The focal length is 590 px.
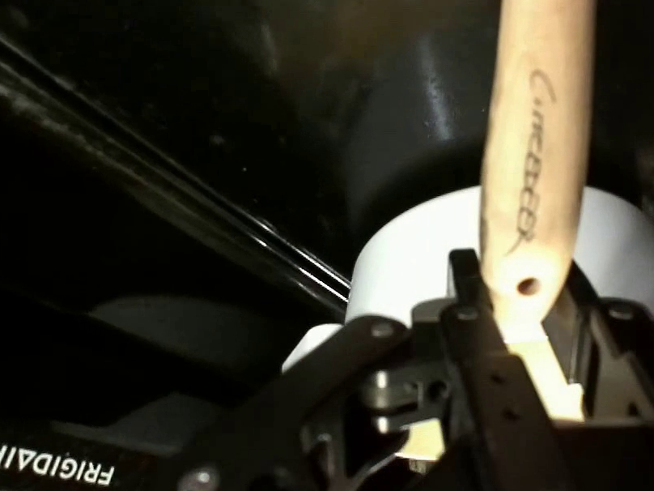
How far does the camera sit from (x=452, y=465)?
87 millimetres

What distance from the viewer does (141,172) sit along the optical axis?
1.131 feet

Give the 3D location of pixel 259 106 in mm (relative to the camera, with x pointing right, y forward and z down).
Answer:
(-35, 318, -73)

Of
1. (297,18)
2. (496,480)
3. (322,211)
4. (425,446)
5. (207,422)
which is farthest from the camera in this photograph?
(425,446)

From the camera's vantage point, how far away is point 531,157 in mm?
134

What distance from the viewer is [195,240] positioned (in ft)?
1.242

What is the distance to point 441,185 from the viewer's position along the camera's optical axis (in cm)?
37.1

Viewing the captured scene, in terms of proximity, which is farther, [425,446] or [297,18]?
[425,446]

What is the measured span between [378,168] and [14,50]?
19.0 centimetres

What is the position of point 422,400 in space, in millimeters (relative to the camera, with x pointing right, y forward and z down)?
(20, 121, 32)

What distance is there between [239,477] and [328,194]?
302 millimetres

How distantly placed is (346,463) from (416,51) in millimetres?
222

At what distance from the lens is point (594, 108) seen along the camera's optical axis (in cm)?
31.0

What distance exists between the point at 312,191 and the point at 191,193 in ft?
0.236

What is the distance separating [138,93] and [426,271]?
0.574ft

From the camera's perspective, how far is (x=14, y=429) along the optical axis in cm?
25.2

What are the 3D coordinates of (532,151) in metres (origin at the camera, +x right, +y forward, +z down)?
(0.048, 0.134, -0.022)

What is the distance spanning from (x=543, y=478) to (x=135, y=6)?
26.3cm

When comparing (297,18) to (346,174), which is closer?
(297,18)

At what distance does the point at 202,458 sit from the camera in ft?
0.296

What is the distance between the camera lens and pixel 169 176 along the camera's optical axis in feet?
1.170

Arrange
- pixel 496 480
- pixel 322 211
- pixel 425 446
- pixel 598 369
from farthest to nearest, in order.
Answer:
pixel 425 446 → pixel 322 211 → pixel 598 369 → pixel 496 480

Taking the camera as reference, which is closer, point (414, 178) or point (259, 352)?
point (414, 178)
